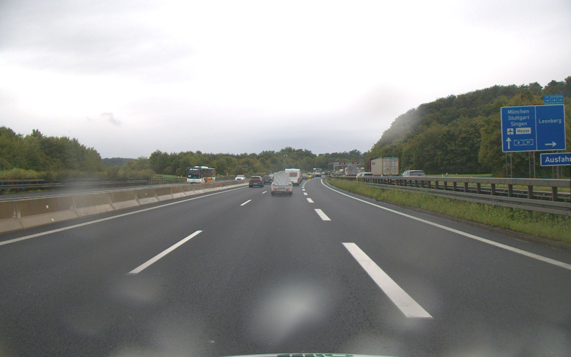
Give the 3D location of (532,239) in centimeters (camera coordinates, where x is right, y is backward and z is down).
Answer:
(636, -1261, 159)

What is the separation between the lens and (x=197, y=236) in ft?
40.0

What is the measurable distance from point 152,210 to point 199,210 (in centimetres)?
209

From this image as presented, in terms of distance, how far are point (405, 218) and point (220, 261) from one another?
11.1 meters

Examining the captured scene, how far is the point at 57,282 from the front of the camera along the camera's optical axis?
22.9ft

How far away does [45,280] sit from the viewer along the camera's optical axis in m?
7.12

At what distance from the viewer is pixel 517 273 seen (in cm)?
783

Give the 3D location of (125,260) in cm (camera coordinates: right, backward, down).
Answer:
(-302, -881, 148)

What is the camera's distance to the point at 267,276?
24.4 feet

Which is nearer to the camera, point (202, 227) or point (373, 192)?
point (202, 227)

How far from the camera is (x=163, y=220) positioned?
1666 cm

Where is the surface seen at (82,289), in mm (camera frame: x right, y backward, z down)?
(-2783, -6437, 1452)

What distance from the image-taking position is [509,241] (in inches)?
463

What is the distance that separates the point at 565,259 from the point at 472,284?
3.53 m

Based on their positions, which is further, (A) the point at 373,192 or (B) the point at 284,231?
(A) the point at 373,192

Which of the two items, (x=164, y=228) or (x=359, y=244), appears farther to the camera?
(x=164, y=228)

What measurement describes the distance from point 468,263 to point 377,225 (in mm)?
6637

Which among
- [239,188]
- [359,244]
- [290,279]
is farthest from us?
[239,188]

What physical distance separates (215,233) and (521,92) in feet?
224

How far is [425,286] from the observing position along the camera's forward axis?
683cm

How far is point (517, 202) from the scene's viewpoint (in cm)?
1467

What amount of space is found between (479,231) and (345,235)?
4.19m

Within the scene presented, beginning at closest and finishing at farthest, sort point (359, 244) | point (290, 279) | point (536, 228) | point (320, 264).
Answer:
point (290, 279), point (320, 264), point (359, 244), point (536, 228)
